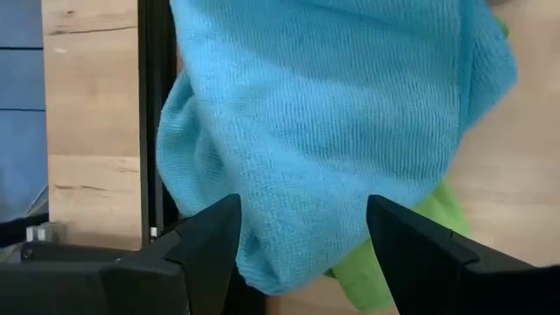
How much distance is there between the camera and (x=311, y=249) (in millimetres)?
131

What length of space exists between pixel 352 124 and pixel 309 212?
0.048 meters

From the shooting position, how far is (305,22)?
13.6 centimetres

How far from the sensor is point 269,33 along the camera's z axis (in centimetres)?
14.2

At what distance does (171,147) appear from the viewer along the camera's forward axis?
171mm

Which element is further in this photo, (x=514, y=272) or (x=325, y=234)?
(x=325, y=234)

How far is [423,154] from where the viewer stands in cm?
14.8

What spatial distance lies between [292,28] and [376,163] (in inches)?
3.14

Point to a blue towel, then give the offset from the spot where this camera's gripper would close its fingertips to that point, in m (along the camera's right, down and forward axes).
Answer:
(340, 114), offset (0.019, -0.042, 0.030)

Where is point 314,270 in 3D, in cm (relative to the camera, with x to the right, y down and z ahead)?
(1.5, 5.2, 13.2)

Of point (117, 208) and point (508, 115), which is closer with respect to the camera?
point (508, 115)

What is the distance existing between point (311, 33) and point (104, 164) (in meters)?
0.204

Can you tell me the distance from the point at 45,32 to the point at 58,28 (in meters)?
0.015

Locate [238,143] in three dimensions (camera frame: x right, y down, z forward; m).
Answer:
(-0.020, -0.008, 0.132)

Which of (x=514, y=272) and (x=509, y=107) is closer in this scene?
(x=514, y=272)

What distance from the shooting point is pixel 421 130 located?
0.147m

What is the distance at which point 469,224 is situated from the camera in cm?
18.8

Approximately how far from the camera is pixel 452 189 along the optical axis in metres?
0.189
